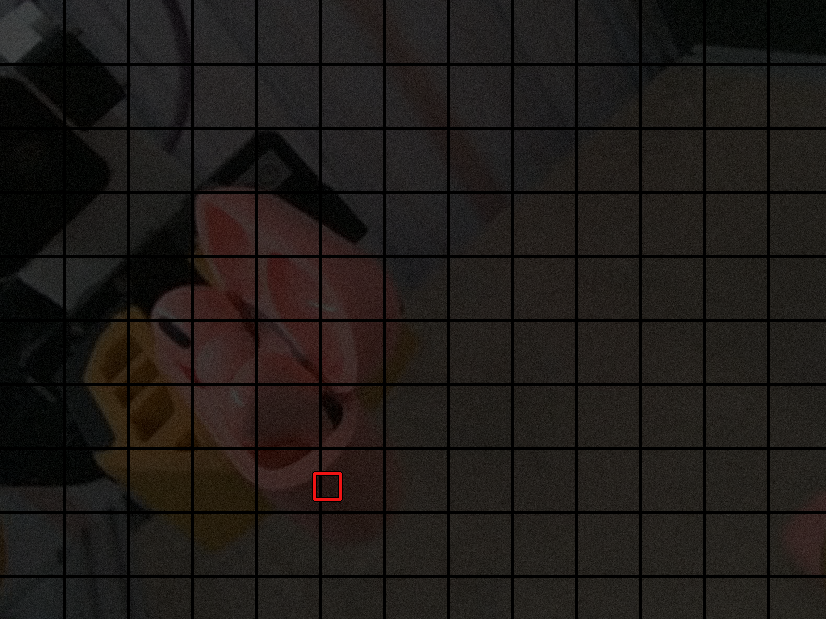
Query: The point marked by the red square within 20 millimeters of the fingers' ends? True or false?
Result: false
